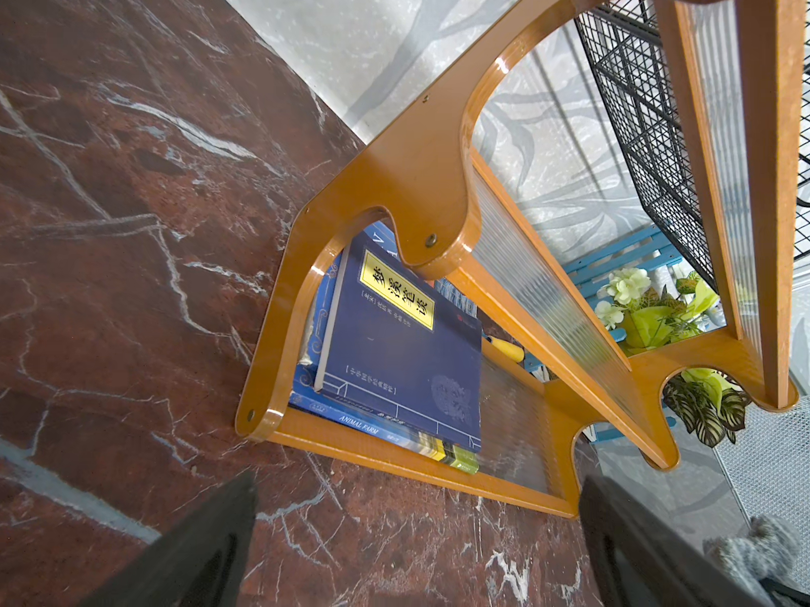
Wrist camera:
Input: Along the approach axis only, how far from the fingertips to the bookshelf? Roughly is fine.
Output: 5 inches
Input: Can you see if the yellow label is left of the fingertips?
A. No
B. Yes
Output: B. Yes
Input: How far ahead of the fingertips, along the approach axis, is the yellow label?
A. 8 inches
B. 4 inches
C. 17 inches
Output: A. 8 inches
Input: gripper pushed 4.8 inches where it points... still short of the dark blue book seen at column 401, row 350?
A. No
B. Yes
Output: B. Yes
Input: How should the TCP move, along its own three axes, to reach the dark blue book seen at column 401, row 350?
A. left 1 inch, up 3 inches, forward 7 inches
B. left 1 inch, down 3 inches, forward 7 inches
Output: B. left 1 inch, down 3 inches, forward 7 inches
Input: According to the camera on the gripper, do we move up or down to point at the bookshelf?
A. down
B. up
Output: B. up
